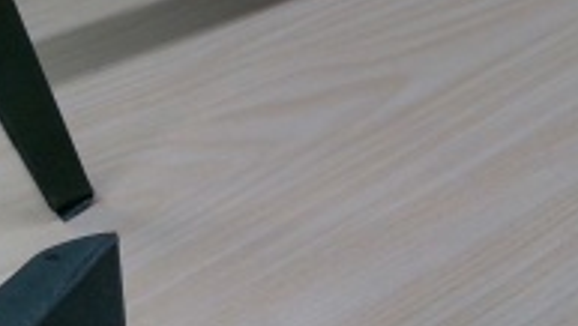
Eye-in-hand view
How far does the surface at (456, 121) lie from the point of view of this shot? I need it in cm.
~28.0 centimeters
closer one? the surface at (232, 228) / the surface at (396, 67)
the surface at (232, 228)
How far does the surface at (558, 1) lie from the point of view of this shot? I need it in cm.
~35.9 centimeters
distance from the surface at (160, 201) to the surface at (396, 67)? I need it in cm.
~13.6 centimeters
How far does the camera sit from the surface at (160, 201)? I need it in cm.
~25.4 centimeters
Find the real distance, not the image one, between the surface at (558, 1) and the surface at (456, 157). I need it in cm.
~15.2 centimeters
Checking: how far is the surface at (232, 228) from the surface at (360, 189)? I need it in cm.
~5.2 centimeters
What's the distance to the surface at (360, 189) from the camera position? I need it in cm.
~25.0 centimeters
